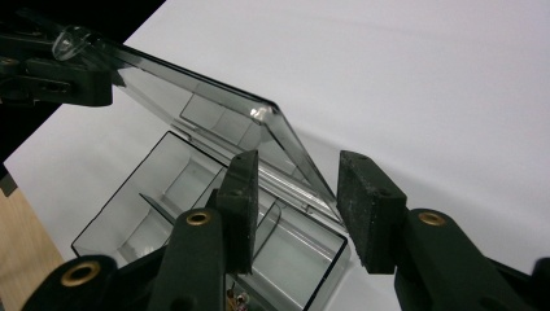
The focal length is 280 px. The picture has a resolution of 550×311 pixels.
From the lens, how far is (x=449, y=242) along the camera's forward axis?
0.201ft

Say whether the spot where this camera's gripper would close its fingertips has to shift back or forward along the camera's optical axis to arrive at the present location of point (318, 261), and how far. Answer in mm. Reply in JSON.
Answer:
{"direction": "forward", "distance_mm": 88}

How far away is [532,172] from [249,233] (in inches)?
8.23

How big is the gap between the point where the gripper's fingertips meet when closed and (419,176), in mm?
137

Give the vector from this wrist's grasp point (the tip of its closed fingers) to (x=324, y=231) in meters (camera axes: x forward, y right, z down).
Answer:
(0.097, 0.029, 0.050)

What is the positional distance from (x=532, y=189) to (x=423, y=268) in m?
0.183

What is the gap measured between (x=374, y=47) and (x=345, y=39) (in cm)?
3.4

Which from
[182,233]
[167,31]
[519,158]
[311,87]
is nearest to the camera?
[182,233]

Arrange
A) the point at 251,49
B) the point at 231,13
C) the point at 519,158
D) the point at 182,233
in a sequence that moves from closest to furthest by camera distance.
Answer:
the point at 182,233 → the point at 519,158 → the point at 251,49 → the point at 231,13

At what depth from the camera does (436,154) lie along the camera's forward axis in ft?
0.693

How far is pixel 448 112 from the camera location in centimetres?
22.4

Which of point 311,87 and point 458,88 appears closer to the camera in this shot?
point 458,88

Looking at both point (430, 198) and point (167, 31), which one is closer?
point (430, 198)

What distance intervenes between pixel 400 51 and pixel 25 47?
30.1cm

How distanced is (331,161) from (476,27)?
18.5 cm

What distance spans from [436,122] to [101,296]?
9.50 inches

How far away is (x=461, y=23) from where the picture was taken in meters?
0.264

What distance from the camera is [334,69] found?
0.939 feet

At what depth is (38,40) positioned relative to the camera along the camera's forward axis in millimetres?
191

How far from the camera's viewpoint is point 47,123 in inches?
16.59

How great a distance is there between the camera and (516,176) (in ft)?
0.613

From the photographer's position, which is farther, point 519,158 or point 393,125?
point 393,125

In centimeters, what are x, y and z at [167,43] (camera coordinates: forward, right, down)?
(41.6, -15.8, -16.6)

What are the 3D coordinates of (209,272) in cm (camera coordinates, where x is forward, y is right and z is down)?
(5.2, -1.2, 2.2)

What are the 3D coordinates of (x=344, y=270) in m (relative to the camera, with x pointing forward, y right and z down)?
(0.193, 0.048, 0.079)

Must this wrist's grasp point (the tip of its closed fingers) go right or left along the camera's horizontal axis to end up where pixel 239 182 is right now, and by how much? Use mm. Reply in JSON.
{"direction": "left", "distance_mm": 19}

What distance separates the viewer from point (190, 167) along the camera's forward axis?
0.283m
